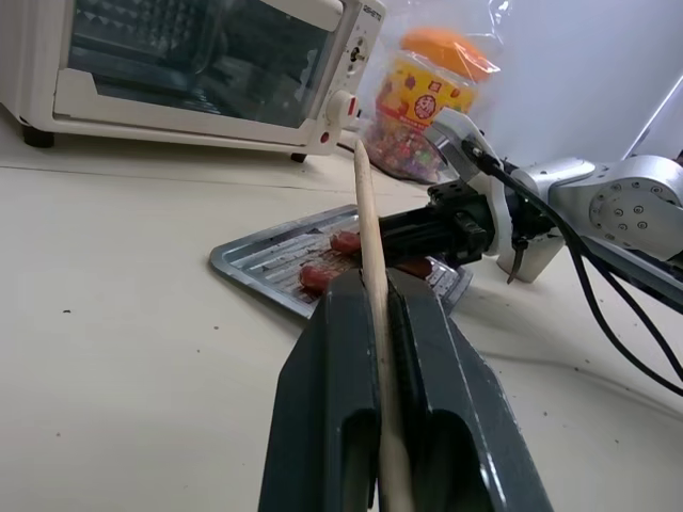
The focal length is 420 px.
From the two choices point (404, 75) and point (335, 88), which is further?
point (404, 75)

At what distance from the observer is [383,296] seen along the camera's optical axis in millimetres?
84

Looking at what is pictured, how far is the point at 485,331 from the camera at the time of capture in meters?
0.31

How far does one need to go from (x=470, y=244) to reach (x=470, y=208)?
1.12 inches

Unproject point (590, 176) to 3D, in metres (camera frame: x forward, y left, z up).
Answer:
(0.304, -0.188, 0.061)

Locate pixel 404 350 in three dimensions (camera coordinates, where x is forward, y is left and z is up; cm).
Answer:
(6.8, -1.1, -1.5)

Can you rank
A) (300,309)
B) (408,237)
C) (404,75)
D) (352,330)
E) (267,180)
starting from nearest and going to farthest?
(352,330) → (300,309) → (408,237) → (267,180) → (404,75)

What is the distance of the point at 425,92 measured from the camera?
2.027 ft

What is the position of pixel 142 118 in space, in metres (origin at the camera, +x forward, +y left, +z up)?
(0.329, 0.151, 0.111)

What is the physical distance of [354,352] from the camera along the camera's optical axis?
65 millimetres

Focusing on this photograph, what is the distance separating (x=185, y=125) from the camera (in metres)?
0.36

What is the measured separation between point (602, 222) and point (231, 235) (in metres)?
0.26

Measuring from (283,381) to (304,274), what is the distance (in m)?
0.19

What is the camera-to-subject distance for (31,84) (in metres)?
0.27

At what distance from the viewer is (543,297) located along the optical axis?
43.9cm

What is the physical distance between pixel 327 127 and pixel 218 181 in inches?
6.71

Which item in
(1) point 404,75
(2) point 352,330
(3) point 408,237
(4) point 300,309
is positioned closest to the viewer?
(2) point 352,330

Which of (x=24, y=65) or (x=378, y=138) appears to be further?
(x=378, y=138)

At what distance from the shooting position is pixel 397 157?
664mm

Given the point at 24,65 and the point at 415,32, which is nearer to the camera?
the point at 24,65

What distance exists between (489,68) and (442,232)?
0.41 m

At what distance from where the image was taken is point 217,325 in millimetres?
204
